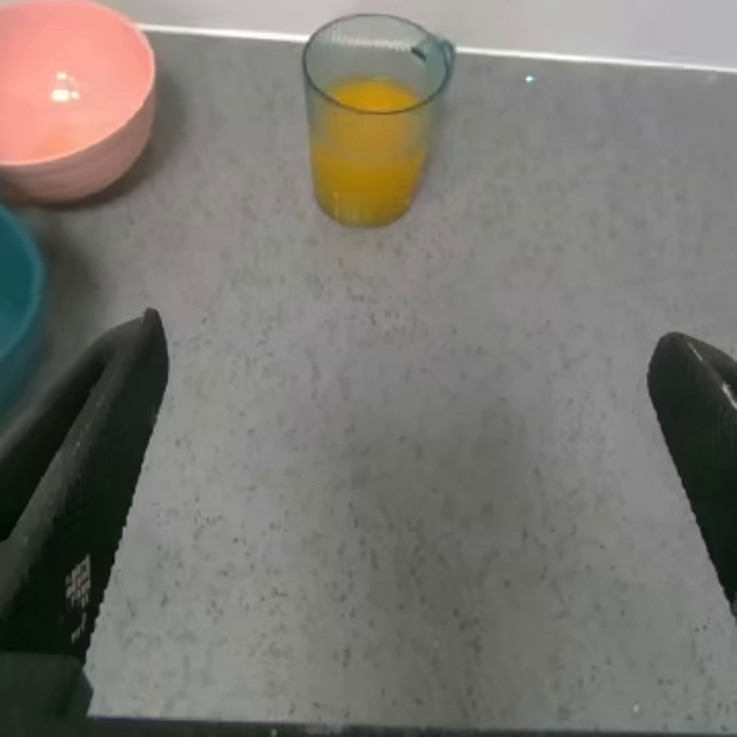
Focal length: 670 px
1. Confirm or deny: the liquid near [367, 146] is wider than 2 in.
yes
